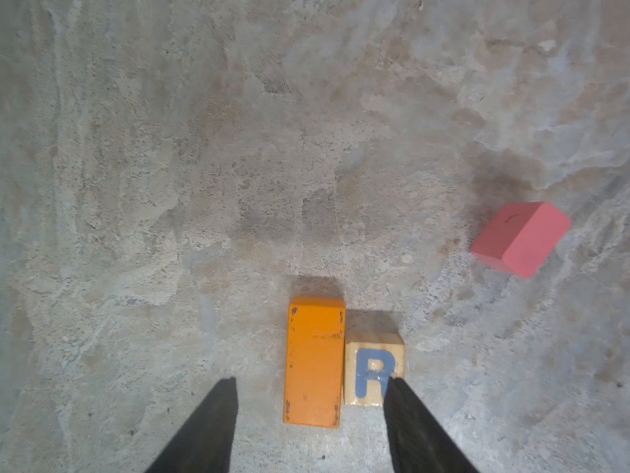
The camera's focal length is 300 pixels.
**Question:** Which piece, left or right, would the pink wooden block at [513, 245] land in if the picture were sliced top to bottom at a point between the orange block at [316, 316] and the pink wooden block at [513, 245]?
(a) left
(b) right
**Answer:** (b) right

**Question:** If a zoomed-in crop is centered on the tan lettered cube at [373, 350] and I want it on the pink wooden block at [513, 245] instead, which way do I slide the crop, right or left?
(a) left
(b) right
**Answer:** (b) right

